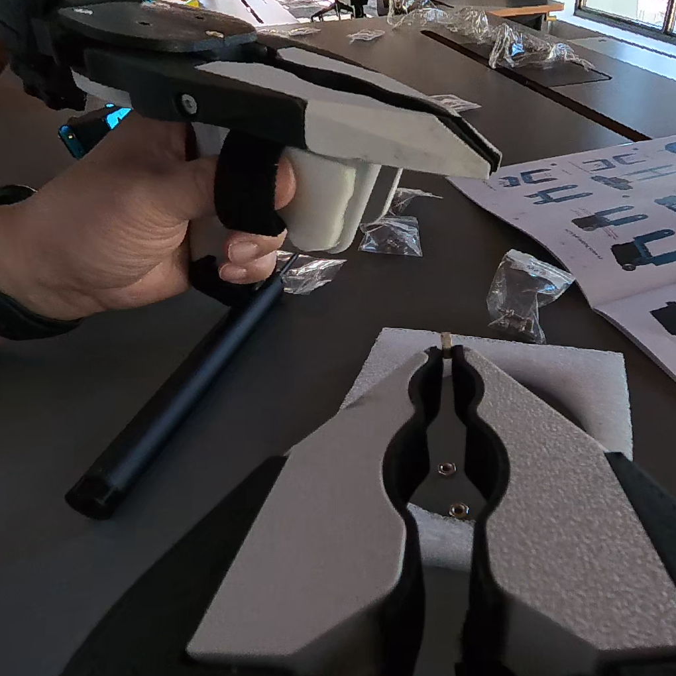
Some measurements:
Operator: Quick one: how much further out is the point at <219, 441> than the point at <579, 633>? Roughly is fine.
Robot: Roughly 18 centimeters
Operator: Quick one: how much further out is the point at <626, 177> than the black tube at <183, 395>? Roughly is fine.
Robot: Roughly 15 centimeters
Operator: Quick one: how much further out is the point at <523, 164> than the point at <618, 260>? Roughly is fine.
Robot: Roughly 15 centimeters
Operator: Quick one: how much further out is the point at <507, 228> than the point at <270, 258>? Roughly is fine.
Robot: Roughly 9 centimeters
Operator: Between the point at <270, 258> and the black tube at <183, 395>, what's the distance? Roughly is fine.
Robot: Roughly 8 centimeters
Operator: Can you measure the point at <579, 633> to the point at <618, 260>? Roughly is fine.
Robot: Roughly 29 centimeters
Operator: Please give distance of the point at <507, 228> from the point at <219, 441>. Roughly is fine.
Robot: Roughly 24 centimeters
